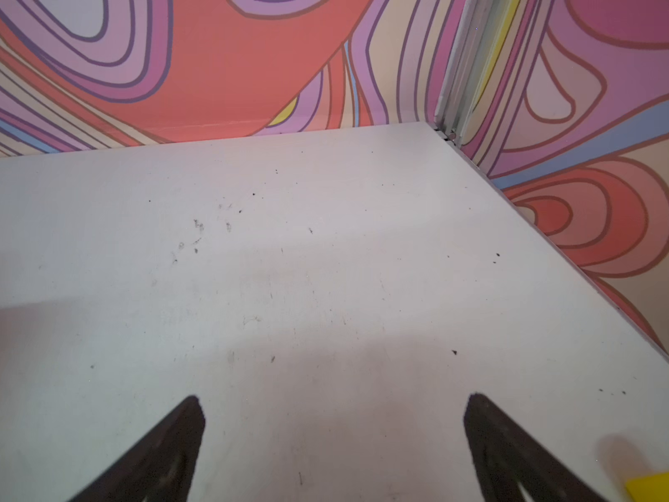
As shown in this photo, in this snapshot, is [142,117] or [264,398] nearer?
[264,398]

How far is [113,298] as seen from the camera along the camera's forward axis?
0.660 feet

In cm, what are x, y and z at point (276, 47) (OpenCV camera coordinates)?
(-7.2, -23.4, 34.3)

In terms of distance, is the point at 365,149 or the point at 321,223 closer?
the point at 321,223

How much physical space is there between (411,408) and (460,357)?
4.6cm

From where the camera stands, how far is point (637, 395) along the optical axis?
17.1cm

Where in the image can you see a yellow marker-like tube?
[668,484]

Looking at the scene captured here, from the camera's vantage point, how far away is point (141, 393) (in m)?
0.161

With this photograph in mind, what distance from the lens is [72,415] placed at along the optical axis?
152 mm

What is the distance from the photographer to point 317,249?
0.240 m

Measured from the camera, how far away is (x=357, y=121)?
42.5cm

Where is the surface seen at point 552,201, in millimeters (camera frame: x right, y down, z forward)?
(245, -52, 319)

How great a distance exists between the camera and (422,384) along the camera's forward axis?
0.558ft

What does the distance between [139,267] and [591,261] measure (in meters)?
0.419

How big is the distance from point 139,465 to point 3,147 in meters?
0.487

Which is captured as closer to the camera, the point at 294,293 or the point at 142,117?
the point at 294,293

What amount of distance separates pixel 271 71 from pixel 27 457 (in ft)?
1.275

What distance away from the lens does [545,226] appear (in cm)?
33.1
